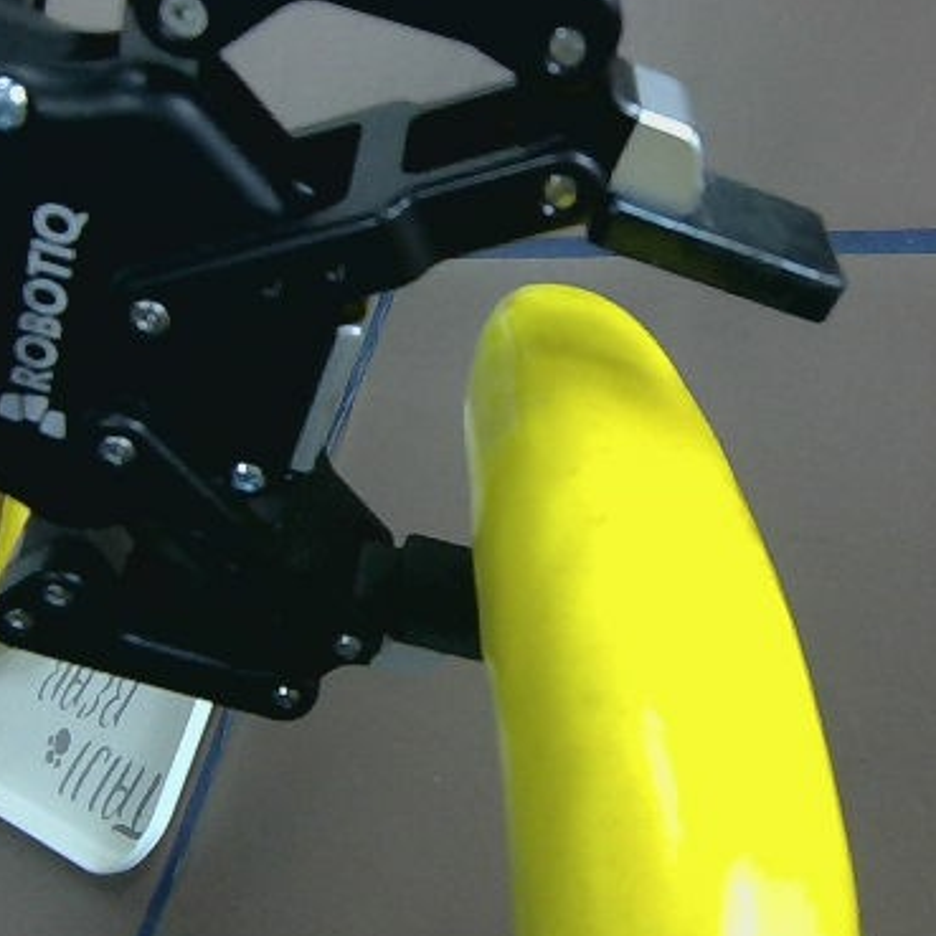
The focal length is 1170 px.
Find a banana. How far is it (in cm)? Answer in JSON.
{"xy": [683, 873], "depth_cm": 11.2}
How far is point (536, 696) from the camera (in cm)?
13.3
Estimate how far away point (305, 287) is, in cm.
16.5
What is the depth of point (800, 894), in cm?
11.2
